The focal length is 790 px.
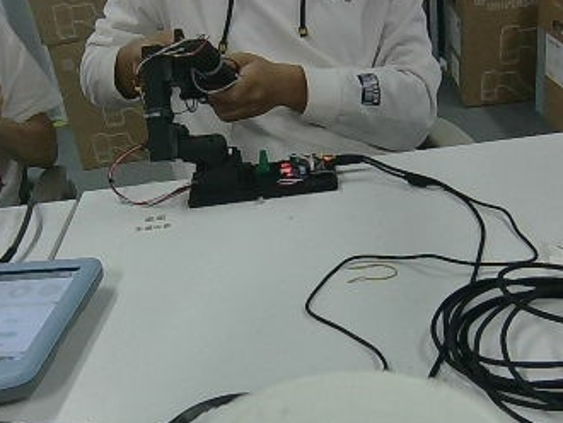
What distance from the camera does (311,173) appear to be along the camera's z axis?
3.431 feet

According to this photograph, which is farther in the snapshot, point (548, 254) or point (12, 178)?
point (12, 178)

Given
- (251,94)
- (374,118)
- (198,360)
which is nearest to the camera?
(198,360)

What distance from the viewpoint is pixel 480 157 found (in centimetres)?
105.7

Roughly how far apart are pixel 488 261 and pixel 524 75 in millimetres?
2257

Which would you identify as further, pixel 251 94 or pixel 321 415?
pixel 251 94

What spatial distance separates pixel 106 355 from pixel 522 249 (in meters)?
0.45

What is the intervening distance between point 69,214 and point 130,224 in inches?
4.08

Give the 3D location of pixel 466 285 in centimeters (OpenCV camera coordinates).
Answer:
(19.1, 7.7, 81.4)

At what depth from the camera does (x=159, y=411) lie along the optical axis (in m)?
0.71

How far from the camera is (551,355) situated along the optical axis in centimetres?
69.8

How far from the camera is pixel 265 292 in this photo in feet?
2.79

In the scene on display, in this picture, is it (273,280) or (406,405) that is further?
(273,280)

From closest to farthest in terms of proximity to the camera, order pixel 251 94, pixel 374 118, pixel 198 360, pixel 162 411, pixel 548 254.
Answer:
1. pixel 162 411
2. pixel 198 360
3. pixel 548 254
4. pixel 251 94
5. pixel 374 118

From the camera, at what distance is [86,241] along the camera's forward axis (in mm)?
1001

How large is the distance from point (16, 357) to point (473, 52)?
8.076 feet

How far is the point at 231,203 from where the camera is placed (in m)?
1.03

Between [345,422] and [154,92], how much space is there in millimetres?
935

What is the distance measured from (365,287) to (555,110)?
2114 mm

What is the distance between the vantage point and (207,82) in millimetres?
1076

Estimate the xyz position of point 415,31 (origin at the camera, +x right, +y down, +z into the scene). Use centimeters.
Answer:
(23.0, -30.8, 137.5)

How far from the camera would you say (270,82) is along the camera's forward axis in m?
1.18

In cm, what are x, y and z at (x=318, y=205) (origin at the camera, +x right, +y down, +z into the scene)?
(4.6, -0.7, 99.9)
